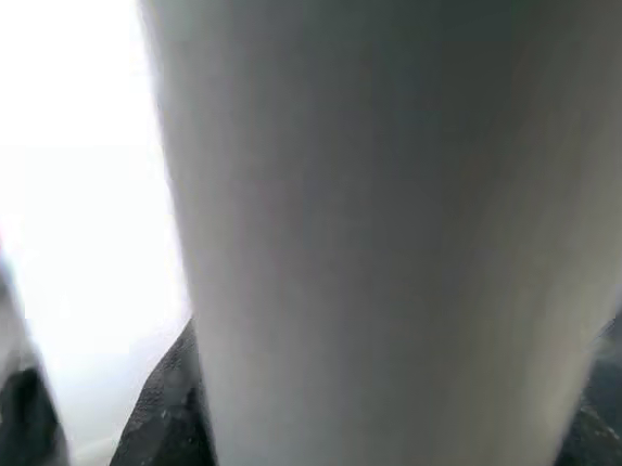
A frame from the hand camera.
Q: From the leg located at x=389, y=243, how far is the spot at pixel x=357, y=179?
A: The straight-line distance between the leg located at x=389, y=243 and the spot at pixel x=357, y=179 is 0.8 cm.
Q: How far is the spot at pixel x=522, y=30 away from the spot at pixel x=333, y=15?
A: The spot at pixel x=522, y=30 and the spot at pixel x=333, y=15 sit about 1.7 cm from each other.
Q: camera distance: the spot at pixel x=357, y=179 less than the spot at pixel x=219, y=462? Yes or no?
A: yes
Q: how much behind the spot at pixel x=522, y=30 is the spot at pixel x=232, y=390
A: The spot at pixel x=232, y=390 sits deeper in the scene than the spot at pixel x=522, y=30, by 2.2 cm.
